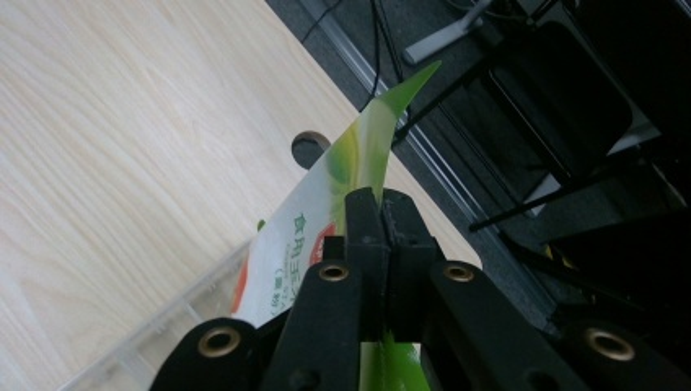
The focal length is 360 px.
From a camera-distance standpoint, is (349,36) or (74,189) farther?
(349,36)

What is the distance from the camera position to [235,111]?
1.267ft

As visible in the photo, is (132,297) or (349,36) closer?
(132,297)

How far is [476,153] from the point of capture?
1.377 meters

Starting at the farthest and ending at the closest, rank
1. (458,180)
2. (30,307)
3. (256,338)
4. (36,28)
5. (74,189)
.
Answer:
(458,180), (36,28), (74,189), (30,307), (256,338)

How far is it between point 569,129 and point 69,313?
1100 mm

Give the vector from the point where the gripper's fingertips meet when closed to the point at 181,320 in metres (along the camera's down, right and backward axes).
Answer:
(0.104, -0.152, -0.198)

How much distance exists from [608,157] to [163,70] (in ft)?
4.085

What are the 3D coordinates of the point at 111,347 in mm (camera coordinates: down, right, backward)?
(125, -190, -286)

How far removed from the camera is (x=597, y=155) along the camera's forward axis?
962 millimetres

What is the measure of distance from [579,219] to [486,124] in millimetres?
581

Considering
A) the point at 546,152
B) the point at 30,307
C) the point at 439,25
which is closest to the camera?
the point at 30,307

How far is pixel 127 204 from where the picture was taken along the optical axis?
0.321m

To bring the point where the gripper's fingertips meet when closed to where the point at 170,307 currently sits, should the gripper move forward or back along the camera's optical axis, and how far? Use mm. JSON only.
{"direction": "forward", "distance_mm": 196}

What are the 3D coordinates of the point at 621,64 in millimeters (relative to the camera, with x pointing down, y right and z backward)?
(-280, 593, -753)

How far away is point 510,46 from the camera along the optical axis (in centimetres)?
96.6

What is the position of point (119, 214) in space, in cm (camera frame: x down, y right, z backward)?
(1.7, -20.2, -31.7)

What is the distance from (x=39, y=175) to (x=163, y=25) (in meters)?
0.199

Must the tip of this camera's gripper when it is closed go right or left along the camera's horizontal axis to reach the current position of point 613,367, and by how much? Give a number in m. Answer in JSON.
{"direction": "right", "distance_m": 0.030}

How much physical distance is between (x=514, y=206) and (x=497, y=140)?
275mm

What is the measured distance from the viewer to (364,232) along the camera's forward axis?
0.271ft

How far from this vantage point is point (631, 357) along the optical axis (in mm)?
53

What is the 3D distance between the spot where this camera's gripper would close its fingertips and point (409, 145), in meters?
1.195

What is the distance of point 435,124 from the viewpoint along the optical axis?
1.346m

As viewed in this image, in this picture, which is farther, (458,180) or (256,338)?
(458,180)

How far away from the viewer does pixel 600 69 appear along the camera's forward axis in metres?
1.091

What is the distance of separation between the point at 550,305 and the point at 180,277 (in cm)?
136.4
